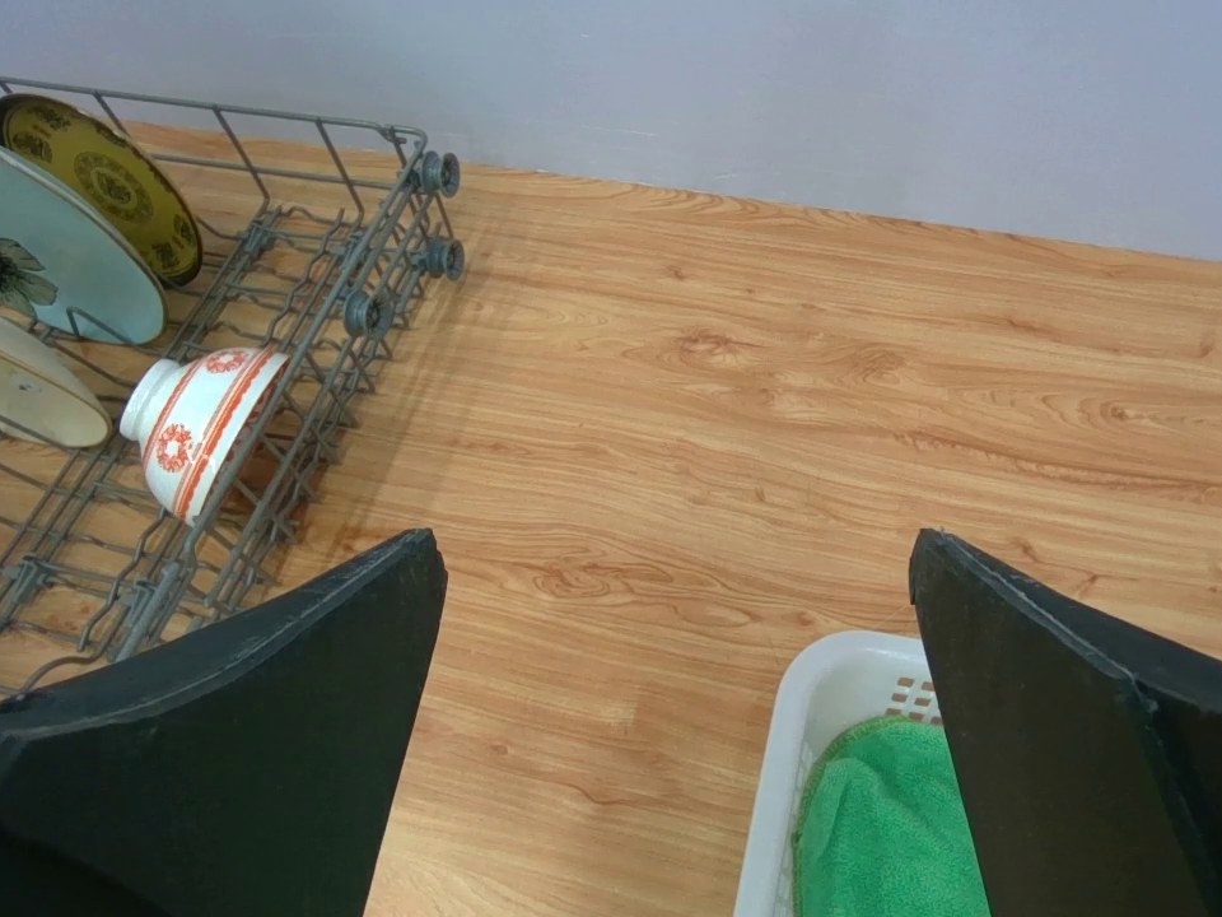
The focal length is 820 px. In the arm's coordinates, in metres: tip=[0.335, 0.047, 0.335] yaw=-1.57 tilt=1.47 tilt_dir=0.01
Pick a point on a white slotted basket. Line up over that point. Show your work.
White slotted basket: pixel (858, 676)
Where the gripper would land: (702, 838)
Gap right in the image ≈ 0.071 m
Gap up in the image ≈ 0.051 m
Image right, in the arm's axes = (cos(yaw), sin(yaw)) = (cos(-1.57), sin(-1.57)) = (0.001, -1.000)
Image up, in the arm's axes = (-sin(yaw), cos(yaw)) = (1.000, 0.001)
Move = gap right × image right + gap up × image up = 0.071 × (0.001, -1.000) + 0.051 × (1.000, 0.001) = (0.051, -0.071) m
Goal = tip + move = (0.335, 0.047) + (0.051, -0.071) = (0.386, -0.024) m
Distance to move = √(0.051² + (-0.071)²) = 0.087 m
Lined up to begin with (within 0.02 m)? 0.087 ≥ 0.02, so no
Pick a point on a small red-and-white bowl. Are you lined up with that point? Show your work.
Small red-and-white bowl: pixel (190, 409)
Where the gripper would land: (702, 838)
Gap right in the image ≈ -0.269 m
Gap up in the image ≈ 0.191 m
Image right, in the arm's axes = (cos(yaw), sin(yaw)) = (cos(-1.57), sin(-1.57)) = (0.001, -1.000)
Image up, in the arm's axes = (-sin(yaw), cos(yaw)) = (1.000, 0.001)
Move = gap right × image right + gap up × image up = -0.269 × (0.001, -1.000) + 0.191 × (1.000, 0.001) = (0.191, 0.269) m
Goal = tip + move = (0.335, 0.047) + (0.191, 0.269) = (0.526, 0.316) m
Distance to move = √(0.191² + 0.269²) = 0.330 m
Lined up (within 0.02 m)? 0.330 ≥ 0.02, so no
